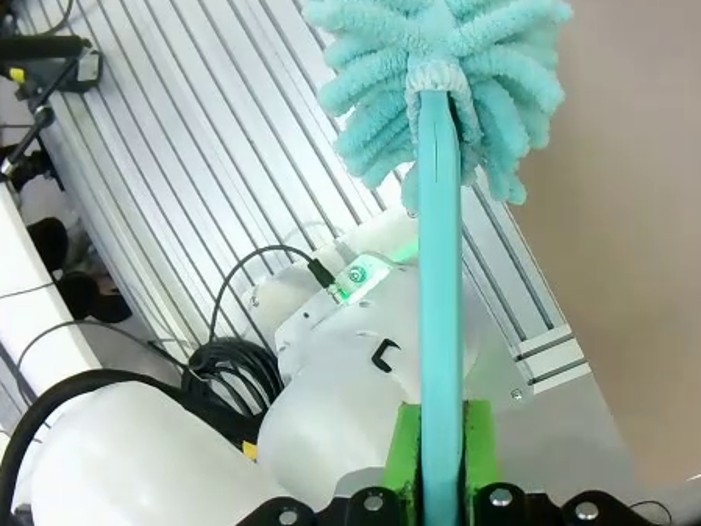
<question>Is the spot at (5, 302) nearer the camera than the spot at (647, 287) is? (yes/no)</question>
<answer>no</answer>
<question>Find the depth of the spot at (462, 515).</question>
<answer>11.5 cm</answer>
<question>The spot at (533, 272) is further than the spot at (590, 208) by how much?</question>
<answer>16.2 cm</answer>
<question>depth of the spot at (640, 319)</question>
<answer>34.9 cm</answer>
